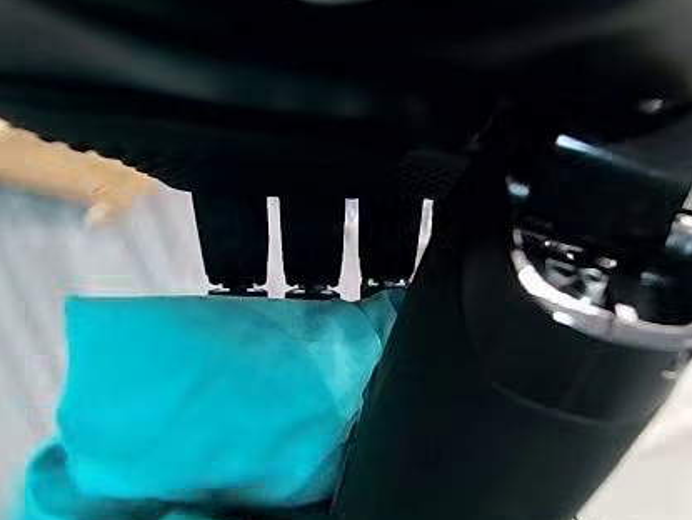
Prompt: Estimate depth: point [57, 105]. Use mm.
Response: 69mm

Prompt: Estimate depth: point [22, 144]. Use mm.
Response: 945mm

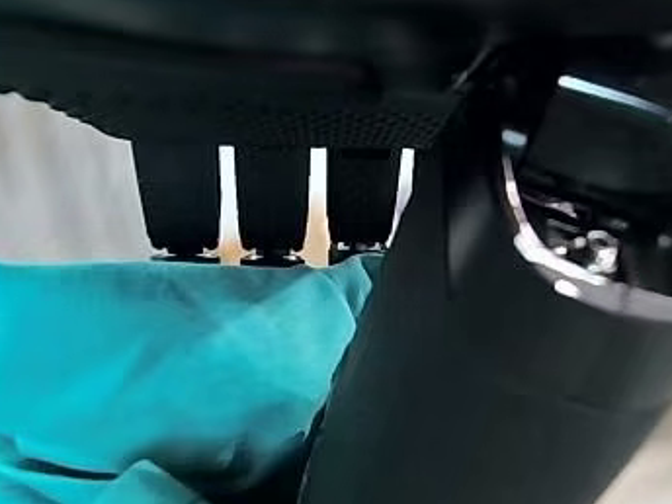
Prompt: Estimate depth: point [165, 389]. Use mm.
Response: 116mm

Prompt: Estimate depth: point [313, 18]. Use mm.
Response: 60mm

